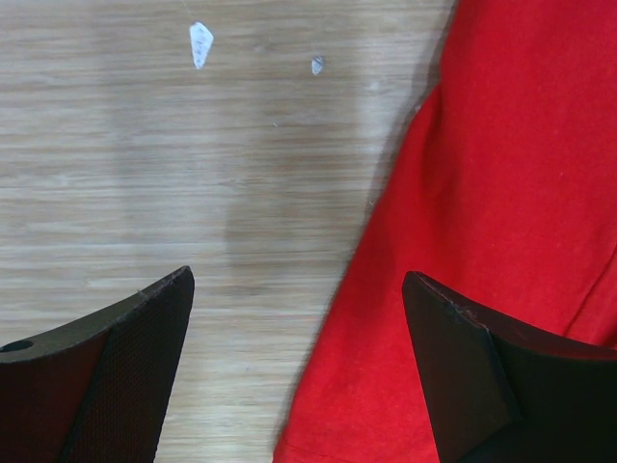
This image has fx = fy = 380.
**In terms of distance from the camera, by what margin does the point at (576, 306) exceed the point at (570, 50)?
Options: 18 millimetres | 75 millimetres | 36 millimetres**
36 millimetres

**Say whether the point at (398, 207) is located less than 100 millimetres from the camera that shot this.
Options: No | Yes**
No

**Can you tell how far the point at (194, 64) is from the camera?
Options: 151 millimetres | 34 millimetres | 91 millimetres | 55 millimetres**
151 millimetres

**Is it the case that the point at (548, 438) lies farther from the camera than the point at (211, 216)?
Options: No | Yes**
No

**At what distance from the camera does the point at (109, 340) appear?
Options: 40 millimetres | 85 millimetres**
85 millimetres

